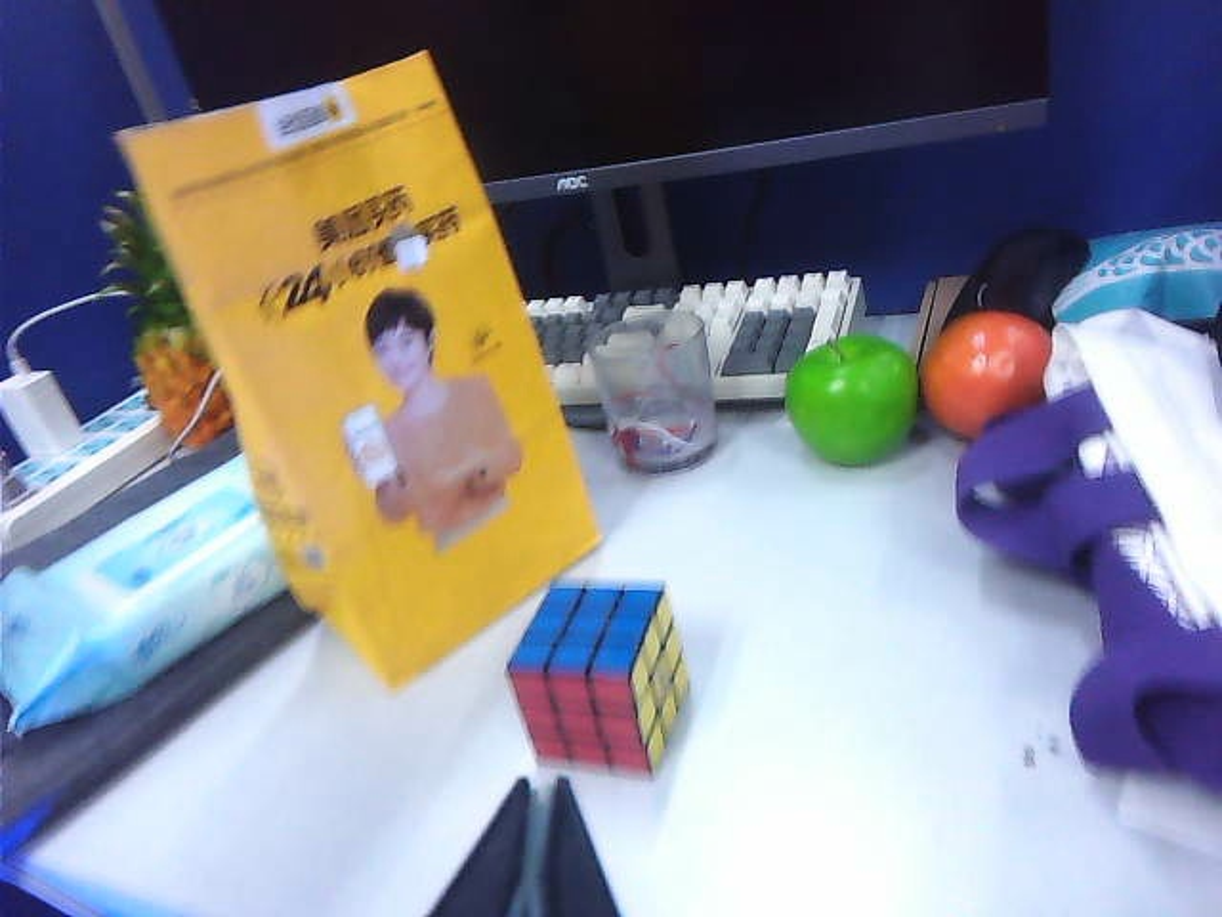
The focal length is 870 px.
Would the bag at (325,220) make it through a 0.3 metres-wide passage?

Yes

